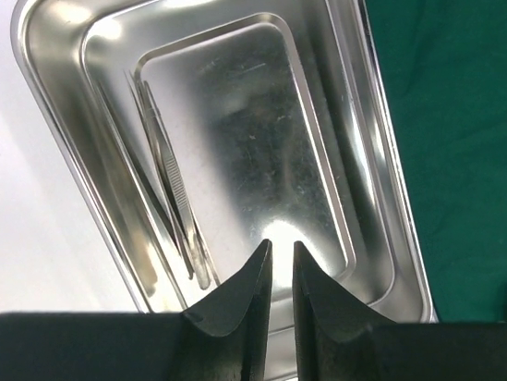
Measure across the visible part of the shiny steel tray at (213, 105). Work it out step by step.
Physical span ≈ 15.6 cm
Edge pixels: (87, 197), (391, 129)
Span in the image = sqrt((391 - 87)^2 + (197 - 129)^2) = 312 px
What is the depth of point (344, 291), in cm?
9.3
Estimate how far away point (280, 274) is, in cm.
24.3
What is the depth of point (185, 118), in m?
0.21
